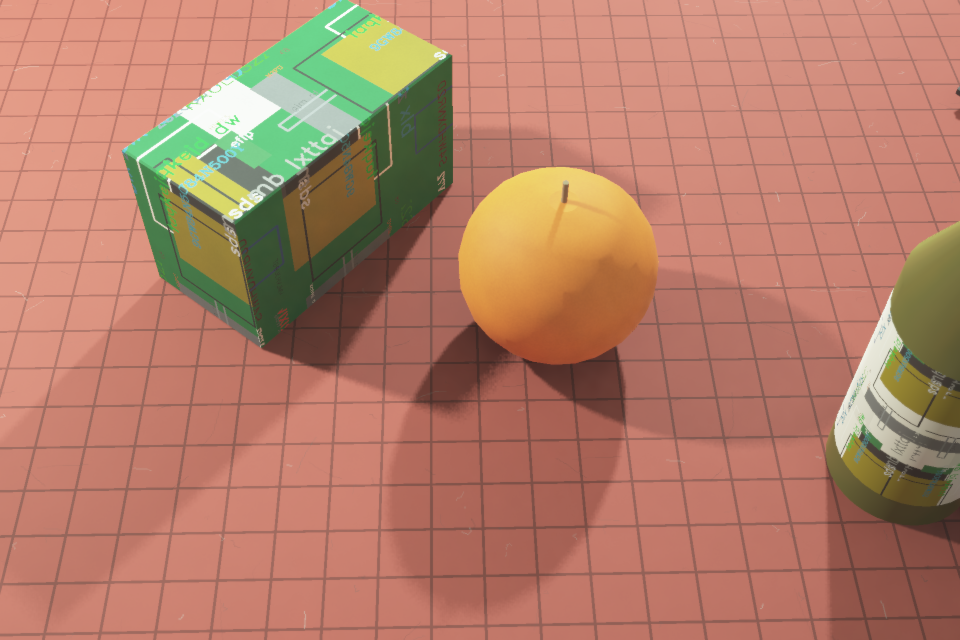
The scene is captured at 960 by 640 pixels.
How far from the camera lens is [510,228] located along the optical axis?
46.1cm

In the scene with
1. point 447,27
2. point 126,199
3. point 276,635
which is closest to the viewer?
point 276,635

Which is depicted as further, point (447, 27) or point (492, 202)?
point (447, 27)

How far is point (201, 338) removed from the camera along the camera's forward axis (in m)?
0.52

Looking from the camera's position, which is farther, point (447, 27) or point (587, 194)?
point (447, 27)

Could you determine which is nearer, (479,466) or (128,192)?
(479,466)

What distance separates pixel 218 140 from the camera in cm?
47.8

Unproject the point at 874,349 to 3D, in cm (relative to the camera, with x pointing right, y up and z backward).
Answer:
(14.2, -1.1, -42.4)

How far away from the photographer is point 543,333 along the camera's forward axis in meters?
0.46

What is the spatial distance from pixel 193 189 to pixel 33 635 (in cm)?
17.6

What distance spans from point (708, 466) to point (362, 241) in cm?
18.3

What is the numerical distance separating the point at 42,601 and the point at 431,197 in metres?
0.25

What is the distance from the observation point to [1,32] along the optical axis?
64.5 cm

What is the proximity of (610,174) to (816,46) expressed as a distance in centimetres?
15.7

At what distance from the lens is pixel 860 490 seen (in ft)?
1.51

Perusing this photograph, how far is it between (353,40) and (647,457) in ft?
0.73

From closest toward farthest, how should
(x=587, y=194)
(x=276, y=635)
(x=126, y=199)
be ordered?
1. (x=276, y=635)
2. (x=587, y=194)
3. (x=126, y=199)

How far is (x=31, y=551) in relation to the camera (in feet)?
1.48

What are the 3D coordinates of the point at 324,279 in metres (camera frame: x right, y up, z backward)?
(-0.069, 0.018, -0.524)

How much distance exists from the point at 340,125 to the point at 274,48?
0.06 m

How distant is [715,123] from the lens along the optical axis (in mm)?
606

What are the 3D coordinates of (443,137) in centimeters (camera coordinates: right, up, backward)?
(-1.7, 8.4, -54.6)

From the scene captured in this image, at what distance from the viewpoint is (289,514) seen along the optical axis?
1.512 ft
